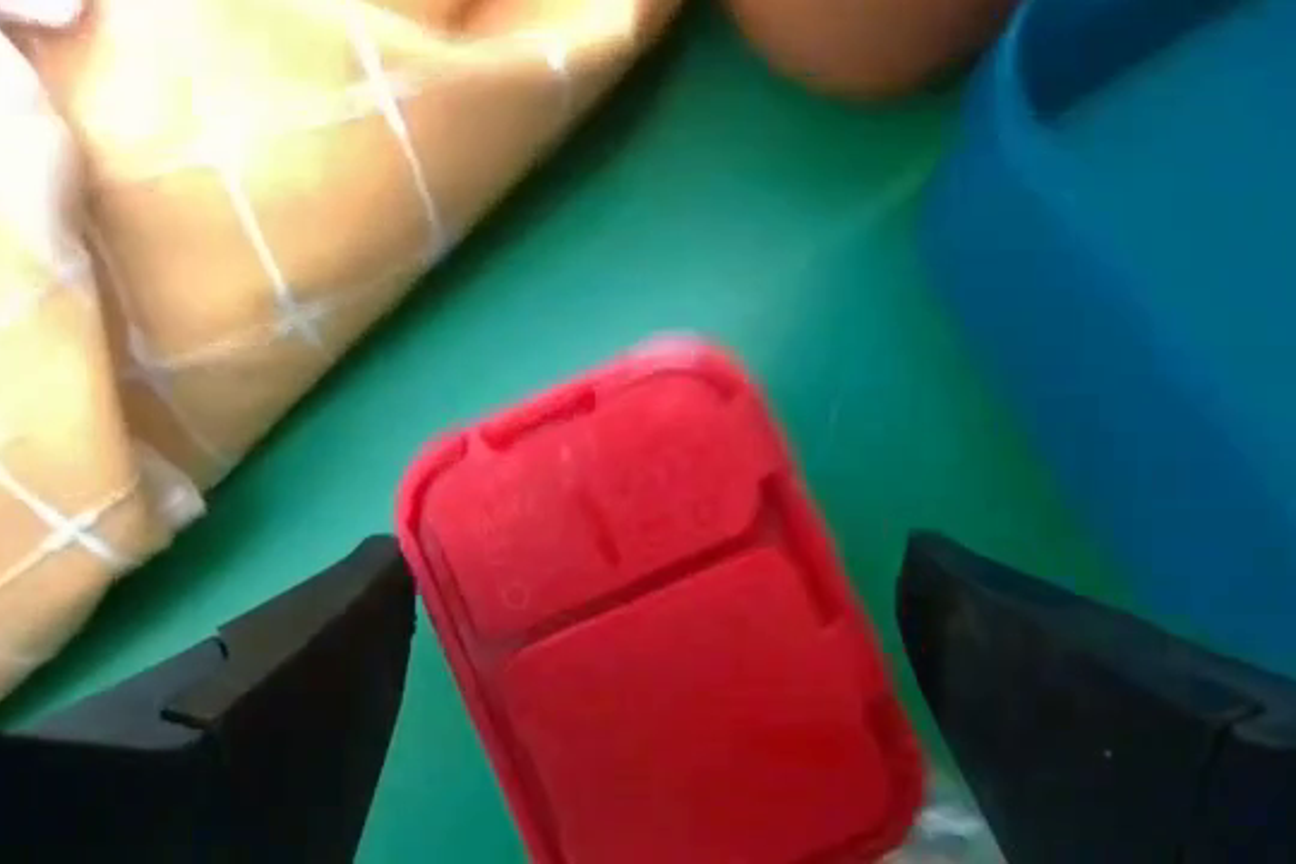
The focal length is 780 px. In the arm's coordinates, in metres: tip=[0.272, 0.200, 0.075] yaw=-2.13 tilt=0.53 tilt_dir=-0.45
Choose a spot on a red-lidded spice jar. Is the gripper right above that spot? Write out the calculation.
Red-lidded spice jar: at (646, 637)
Going straight down, the gripper lands at: (655, 576)
Error right in the picture ≈ -0.002 m
Error up in the picture ≈ -0.007 m
Picture right, in the arm's axes = (cos(yaw), sin(yaw)) = (cos(-2.13), sin(-2.13)) = (-0.531, -0.848)
Picture up, in the arm's axes = (-sin(yaw), cos(yaw)) = (0.848, -0.531)
Move = error right × picture right + error up × picture up = -0.002 × (-0.531, -0.848) + (-0.007) × (0.848, -0.531) = (-0.005, 0.005) m
Goal = tip + move = (0.272, 0.200) + (-0.005, 0.005) = (0.267, 0.205) m
Length of the move = √((-0.005)² + 0.005²) = 0.007 m
Lined up (within 0.02 m)? 0.007 < 0.02, so yes
